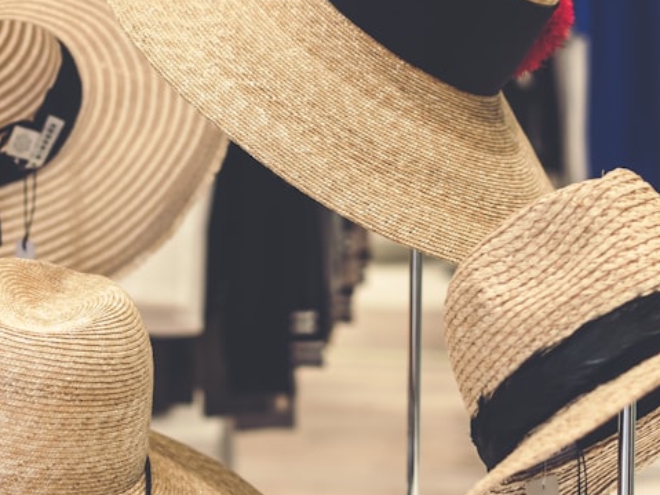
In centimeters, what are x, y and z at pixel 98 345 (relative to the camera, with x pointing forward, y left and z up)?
(104, 16, -7)

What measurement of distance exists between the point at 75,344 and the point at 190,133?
0.44 metres

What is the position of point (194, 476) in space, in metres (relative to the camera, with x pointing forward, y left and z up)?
(1.19, 0.11, -0.18)

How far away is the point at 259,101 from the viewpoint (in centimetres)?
106

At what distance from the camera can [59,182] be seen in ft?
4.75

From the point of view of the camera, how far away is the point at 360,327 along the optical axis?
5034 mm

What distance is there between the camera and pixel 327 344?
261 centimetres

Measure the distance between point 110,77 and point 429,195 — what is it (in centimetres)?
47

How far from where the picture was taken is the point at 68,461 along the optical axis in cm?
104

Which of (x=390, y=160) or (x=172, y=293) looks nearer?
(x=390, y=160)

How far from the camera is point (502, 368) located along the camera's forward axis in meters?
0.96

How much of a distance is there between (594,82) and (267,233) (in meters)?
1.31

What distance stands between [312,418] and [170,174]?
2.59m

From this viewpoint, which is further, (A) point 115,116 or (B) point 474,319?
(A) point 115,116

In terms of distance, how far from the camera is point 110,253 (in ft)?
4.76

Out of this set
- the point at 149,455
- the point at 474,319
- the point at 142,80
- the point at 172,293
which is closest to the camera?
the point at 474,319

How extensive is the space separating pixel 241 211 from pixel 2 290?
1.37m

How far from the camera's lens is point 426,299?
209 inches

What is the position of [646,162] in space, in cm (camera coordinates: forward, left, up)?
(350, -75, 20)

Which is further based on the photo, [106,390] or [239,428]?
[239,428]

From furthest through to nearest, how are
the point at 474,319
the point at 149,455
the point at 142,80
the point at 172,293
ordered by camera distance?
the point at 172,293, the point at 142,80, the point at 149,455, the point at 474,319

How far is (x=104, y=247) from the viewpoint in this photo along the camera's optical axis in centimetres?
145

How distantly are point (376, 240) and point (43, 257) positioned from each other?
4.29 m
